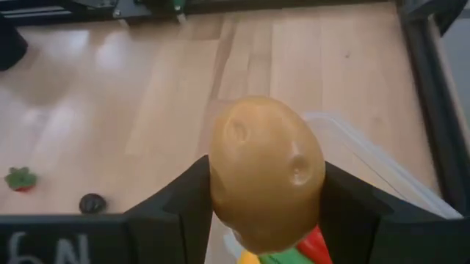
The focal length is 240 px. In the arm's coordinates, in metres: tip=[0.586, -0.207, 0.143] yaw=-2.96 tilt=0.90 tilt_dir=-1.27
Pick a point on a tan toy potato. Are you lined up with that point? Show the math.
Tan toy potato: at (266, 172)
Going straight down, the gripper lands at: (257, 170)
Offset right in the picture ≈ 0.004 m
Offset up in the picture ≈ -0.011 m
Picture right, in the arm's axes = (cos(yaw), sin(yaw)) = (cos(-2.96), sin(-2.96)) = (-0.984, -0.181)
Picture up, in the arm's axes = (-sin(yaw), cos(yaw)) = (0.181, -0.984)
Move = offset right × picture right + offset up × picture up = 0.004 × (-0.984, -0.181) + (-0.011) × (0.181, -0.984) = (-0.006, 0.010) m
Goal = tip + move = (0.586, -0.207) + (-0.006, 0.010) = (0.580, -0.197) m
Length of the move = √((-0.006)² + 0.010²) = 0.012 m
Lined up (within 0.02 m)? 0.012 < 0.02, so yes
